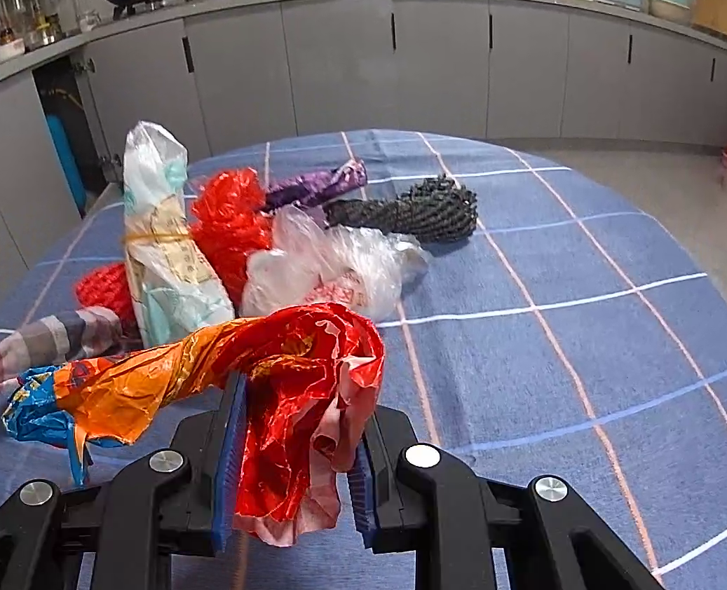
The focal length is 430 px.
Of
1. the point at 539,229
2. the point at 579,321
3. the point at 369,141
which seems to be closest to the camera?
the point at 579,321

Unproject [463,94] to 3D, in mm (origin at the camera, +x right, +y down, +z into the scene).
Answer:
(465, -853, 1717)

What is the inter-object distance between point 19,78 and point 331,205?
1294 millimetres

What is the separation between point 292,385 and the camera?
102mm

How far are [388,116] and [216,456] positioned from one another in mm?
1841

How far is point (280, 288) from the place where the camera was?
0.697 ft

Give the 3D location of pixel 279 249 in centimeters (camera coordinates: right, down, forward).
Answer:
(-4.1, -2.2, 20.9)

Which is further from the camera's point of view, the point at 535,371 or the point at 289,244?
the point at 535,371

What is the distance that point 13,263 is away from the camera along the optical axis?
912mm

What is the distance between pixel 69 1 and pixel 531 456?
2.568m

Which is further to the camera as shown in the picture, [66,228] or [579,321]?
[66,228]

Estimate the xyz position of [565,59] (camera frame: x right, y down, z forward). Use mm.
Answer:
(995, -1054, 1654)

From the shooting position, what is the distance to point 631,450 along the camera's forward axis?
0.184m

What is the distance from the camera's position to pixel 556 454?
191 millimetres

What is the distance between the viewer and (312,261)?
21.6 cm

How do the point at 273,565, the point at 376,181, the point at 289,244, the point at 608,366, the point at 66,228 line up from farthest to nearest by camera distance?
the point at 66,228 → the point at 376,181 → the point at 608,366 → the point at 289,244 → the point at 273,565

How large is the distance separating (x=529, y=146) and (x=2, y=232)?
2151mm

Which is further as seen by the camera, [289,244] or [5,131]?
[5,131]

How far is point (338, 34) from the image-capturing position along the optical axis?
1.472 metres

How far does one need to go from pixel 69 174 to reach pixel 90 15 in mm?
748

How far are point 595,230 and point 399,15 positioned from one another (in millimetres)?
1522

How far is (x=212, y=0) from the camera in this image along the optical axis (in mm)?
1279

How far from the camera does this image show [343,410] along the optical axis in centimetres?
8.7
